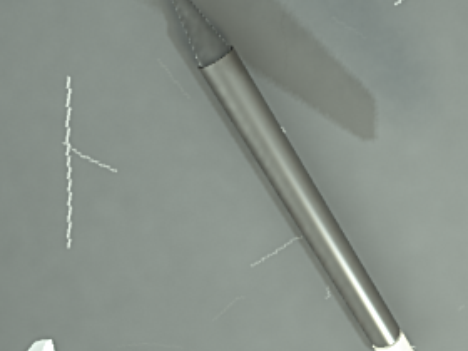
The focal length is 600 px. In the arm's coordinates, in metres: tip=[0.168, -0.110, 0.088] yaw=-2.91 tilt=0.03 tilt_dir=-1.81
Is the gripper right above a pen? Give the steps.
Pen: at (291, 181)
Going straight down, the gripper lands at: (308, 239)
Offset right in the image ~ -0.005 m
Offset up in the image ~ 0.022 m
Image right, in the arm's axes = (cos(yaw), sin(yaw)) = (cos(-2.91), sin(-2.91)) = (-0.973, -0.230)
Image up, in the arm's axes = (-sin(yaw), cos(yaw)) = (0.230, -0.973)
Move = offset right * image right + offset up * image up = -0.005 * (-0.973, -0.230) + 0.022 * (0.230, -0.973) = (0.010, -0.020) m
Target = tip + move = (0.168, -0.110) + (0.010, -0.020) = (0.178, -0.130) m
Length of the move = sqrt(0.010**2 + (-0.020)**2) = 0.022 m
Lined up (within 0.02 m)? 0.022 >= 0.02, so no
